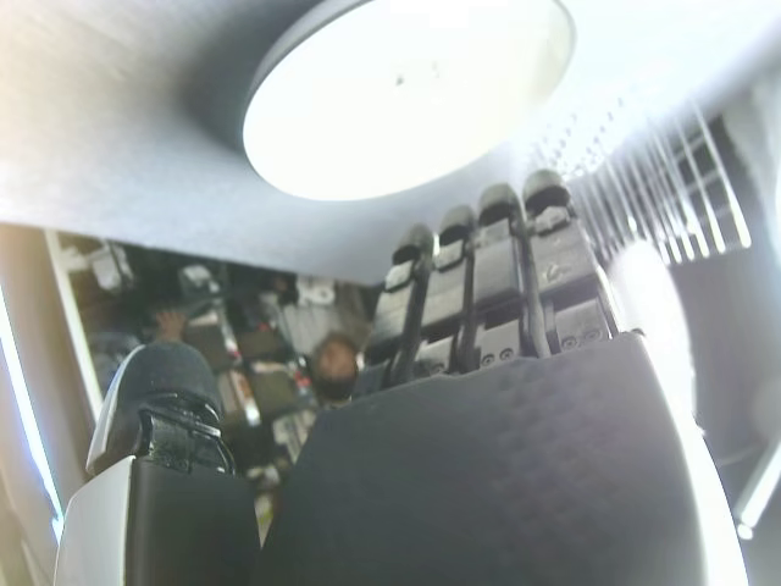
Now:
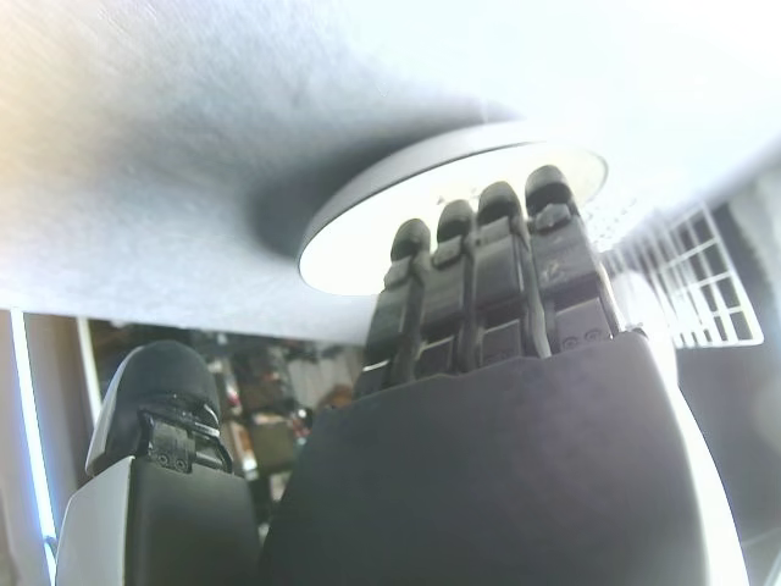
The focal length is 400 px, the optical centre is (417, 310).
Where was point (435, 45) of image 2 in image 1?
out of view
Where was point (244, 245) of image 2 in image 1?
[192, 139]
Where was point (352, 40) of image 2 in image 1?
out of view
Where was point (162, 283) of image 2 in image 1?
[114, 186]
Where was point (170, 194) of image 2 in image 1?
[93, 62]
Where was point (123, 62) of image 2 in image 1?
out of view
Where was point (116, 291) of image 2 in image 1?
[65, 194]
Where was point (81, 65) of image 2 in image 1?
out of view
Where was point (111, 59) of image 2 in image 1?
out of view
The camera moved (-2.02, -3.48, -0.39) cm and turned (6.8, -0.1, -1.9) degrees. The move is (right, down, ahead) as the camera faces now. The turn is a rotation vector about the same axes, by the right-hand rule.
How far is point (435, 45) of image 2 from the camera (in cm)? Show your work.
In image 1: out of view, so can't triangulate
Estimated depth: about 14.4 cm
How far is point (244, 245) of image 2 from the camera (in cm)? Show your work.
In image 1: (192, 139)
Lens distortion: small
Without the rotation = (192, 139) rotated by (-6.8, 0.1, 1.9) degrees = (207, 186)
Shift in y = 186 - 245 = -59 px
Pixels from centre = 186 - 310 = -124 px
Depth = (focal length * move down - pixels from centre * move ahead) / shift = (400 * (-3.48) - (-124) * (-0.39)) / (-59) = (-1392 - 48.36) / (-59) = -1440.36 / (-59) = 24.4 cm
